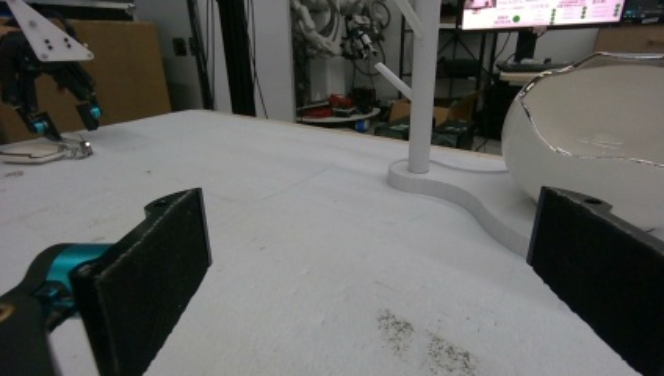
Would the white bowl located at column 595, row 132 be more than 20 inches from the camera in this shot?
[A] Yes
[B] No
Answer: B
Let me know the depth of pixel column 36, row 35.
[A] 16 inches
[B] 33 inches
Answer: A
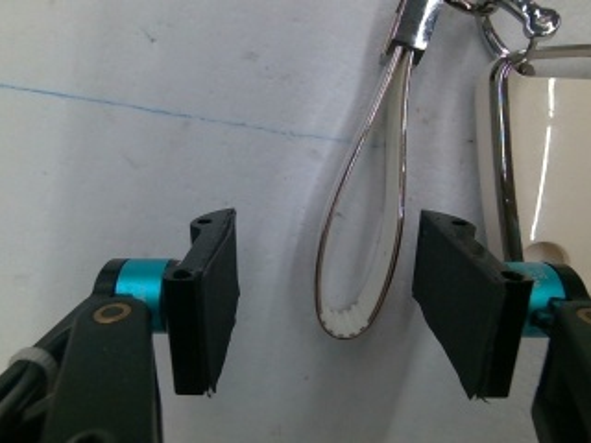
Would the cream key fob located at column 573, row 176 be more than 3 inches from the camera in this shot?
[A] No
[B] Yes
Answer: B
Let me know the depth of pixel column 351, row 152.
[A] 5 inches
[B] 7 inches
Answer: A
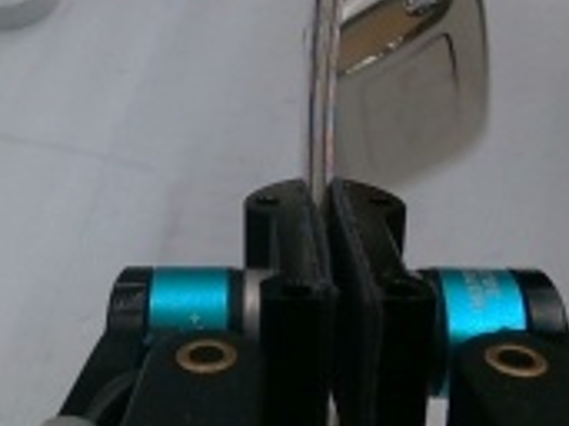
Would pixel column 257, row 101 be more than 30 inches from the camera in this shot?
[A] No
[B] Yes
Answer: A
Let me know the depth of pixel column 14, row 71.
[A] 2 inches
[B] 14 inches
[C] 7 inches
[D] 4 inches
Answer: B
